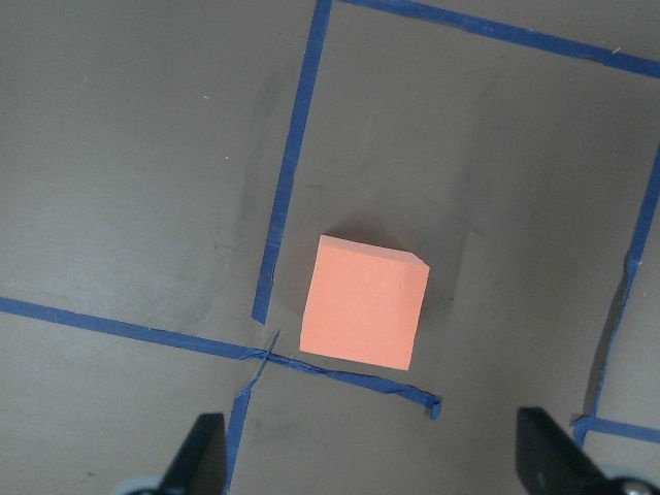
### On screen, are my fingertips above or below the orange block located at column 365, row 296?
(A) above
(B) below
(B) below

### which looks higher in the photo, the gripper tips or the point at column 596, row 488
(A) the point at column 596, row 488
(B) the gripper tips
(B) the gripper tips

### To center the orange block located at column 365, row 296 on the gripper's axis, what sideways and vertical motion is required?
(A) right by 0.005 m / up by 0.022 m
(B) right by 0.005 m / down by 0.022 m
(A) right by 0.005 m / up by 0.022 m

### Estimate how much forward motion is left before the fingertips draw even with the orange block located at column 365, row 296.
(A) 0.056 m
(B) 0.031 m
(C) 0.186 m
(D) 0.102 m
(D) 0.102 m

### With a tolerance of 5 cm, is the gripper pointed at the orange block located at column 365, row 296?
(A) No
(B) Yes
(B) Yes

